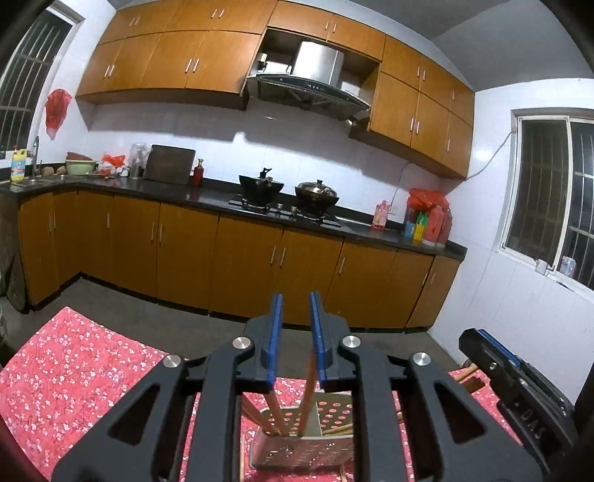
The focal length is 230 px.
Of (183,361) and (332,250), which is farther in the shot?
(332,250)

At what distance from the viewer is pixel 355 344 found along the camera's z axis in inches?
2.94

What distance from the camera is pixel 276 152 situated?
1.73m

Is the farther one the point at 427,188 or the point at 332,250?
the point at 427,188

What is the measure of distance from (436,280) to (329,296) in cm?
93.6

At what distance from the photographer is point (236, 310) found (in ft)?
4.67

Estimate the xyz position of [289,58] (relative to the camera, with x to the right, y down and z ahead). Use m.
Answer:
(-0.057, -1.565, 1.498)

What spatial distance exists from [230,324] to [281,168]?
1230 mm

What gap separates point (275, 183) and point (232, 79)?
789mm

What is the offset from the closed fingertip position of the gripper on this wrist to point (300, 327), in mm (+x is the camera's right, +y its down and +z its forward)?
(33, 586, 1431)

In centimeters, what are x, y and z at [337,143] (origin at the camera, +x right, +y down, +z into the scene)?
(34.4, -81.5, 177.1)

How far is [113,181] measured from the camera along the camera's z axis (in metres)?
1.22

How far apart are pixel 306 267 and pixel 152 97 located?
1.81m

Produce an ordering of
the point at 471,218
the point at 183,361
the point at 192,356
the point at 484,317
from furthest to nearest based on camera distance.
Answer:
the point at 471,218
the point at 484,317
the point at 192,356
the point at 183,361

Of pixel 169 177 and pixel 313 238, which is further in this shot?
pixel 169 177

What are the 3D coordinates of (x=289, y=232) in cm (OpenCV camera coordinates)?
(-4.3, -5.0, 132.5)

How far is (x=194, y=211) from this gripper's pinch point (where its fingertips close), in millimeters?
1238

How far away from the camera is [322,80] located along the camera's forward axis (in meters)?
1.33

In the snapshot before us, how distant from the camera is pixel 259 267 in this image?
135.6 cm

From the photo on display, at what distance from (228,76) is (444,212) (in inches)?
79.60

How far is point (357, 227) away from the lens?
1.66m

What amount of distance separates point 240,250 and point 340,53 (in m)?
1.62

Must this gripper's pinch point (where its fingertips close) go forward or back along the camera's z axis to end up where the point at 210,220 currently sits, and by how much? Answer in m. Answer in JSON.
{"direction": "forward", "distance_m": 1.105}

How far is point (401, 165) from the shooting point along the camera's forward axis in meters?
1.90

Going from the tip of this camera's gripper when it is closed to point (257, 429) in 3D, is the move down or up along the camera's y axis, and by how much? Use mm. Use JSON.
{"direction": "down", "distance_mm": 254}

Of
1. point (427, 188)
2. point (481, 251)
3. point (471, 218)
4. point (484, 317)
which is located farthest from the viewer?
point (427, 188)

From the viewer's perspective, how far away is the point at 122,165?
4.842 ft
